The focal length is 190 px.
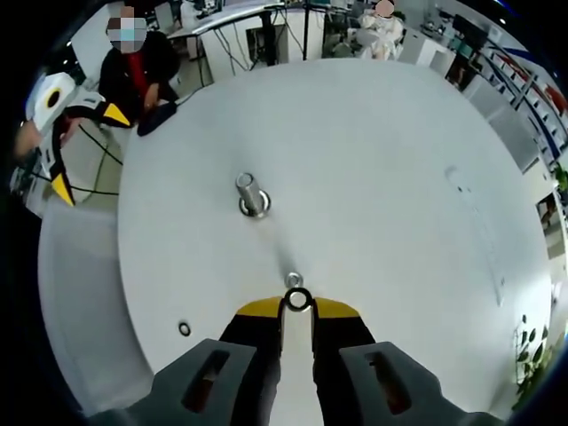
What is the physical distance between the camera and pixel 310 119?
28.8 cm

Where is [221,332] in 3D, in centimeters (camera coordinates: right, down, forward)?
(-8.0, 13.3, 17.6)

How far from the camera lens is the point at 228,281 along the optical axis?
0.20 m

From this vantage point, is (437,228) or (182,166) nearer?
(437,228)

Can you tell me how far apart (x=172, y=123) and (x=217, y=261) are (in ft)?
1.03

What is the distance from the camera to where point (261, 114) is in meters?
0.29

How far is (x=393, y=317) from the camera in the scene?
0.582 feet

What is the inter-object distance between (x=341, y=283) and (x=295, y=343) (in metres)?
0.09

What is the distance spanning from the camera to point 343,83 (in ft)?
1.11

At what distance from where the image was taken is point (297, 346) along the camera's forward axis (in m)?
0.17

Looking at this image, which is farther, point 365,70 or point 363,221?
point 365,70

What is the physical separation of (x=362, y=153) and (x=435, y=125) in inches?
9.99

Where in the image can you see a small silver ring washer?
[299, 301]

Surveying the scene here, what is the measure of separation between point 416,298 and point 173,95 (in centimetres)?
128.9

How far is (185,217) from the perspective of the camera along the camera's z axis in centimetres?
22.8

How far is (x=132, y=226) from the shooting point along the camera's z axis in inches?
8.85

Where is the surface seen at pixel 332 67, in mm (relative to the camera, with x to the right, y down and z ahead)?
(109, -390, 372)

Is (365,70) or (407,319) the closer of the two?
(407,319)
